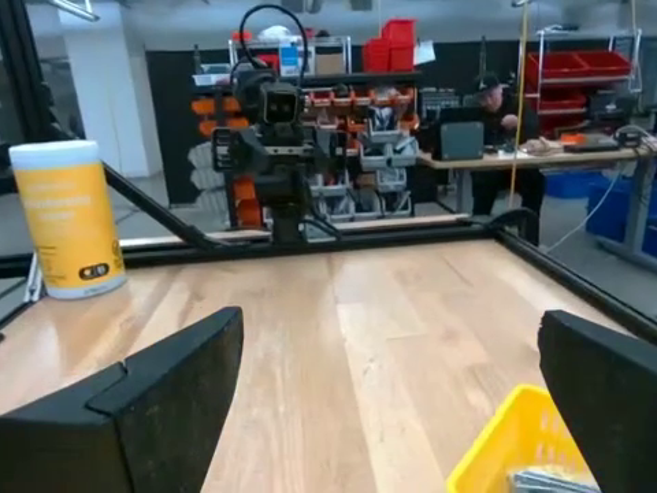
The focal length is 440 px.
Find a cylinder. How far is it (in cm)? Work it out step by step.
Location: (58, 166)
Edge pixels: (51, 142), (91, 294)
Size in the image = √((91 - 51)² + (294 - 142)²) = 157 px
Actual size ≈ 21.2 cm
Distance = focal length × actual size / size in the image = 440 × 21.2 / 157 = 59.4 cm
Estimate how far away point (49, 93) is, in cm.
66.1
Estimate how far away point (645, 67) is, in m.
4.933
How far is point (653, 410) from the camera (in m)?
0.070
